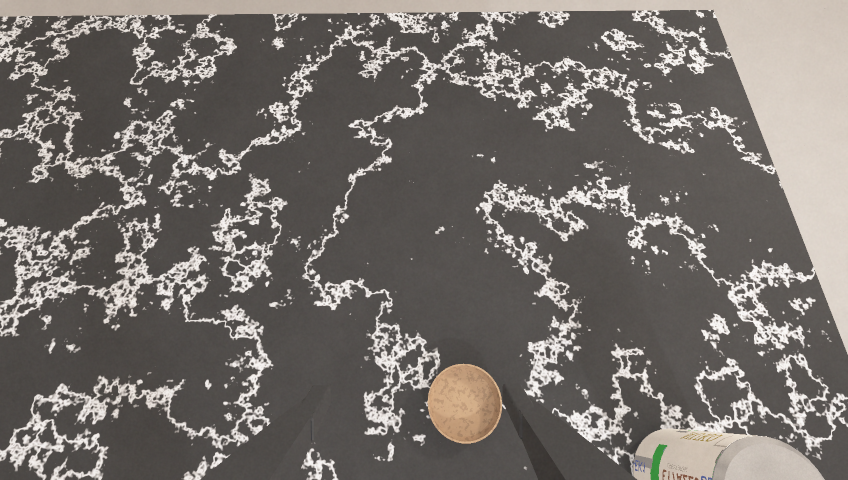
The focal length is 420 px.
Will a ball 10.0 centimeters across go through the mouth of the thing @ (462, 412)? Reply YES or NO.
NO.
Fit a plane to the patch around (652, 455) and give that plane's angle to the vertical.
0°.
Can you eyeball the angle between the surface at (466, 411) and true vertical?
90°.
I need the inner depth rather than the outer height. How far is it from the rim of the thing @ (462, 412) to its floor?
1.1 centimeters.
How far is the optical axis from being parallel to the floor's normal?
22°.
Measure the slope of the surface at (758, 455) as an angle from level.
0°.
